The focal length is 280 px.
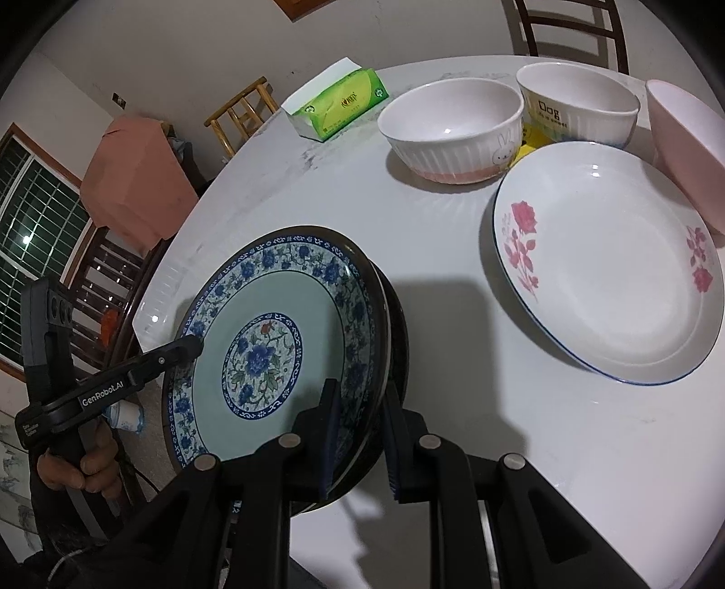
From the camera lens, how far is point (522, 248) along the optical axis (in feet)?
0.455

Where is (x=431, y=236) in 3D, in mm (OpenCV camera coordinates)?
(53, -55, 189)

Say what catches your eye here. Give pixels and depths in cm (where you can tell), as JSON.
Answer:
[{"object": "green tissue pack", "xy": [340, 109], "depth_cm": 30.4}, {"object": "blue floral plate", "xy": [272, 317], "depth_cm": 18.4}, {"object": "pink bowl", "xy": [689, 154]}, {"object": "rabbit", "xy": [504, 152], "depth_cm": 14.2}]

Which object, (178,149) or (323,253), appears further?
(178,149)

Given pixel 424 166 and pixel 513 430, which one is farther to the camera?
pixel 424 166

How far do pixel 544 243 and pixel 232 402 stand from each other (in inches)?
9.06

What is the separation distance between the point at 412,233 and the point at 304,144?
289mm

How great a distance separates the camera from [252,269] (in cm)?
20.5

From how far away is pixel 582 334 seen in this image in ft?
0.377

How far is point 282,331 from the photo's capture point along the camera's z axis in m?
0.175

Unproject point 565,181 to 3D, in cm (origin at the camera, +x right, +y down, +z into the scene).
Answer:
(14.5, -9.2, 13.8)

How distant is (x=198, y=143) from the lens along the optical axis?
1639mm

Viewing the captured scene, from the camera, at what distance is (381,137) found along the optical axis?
0.277m

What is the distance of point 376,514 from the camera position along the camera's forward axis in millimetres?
129

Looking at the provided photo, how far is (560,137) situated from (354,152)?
0.225 m

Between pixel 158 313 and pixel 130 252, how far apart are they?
2518 mm

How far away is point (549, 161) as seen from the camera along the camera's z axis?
0.137 metres

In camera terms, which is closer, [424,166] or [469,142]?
[469,142]
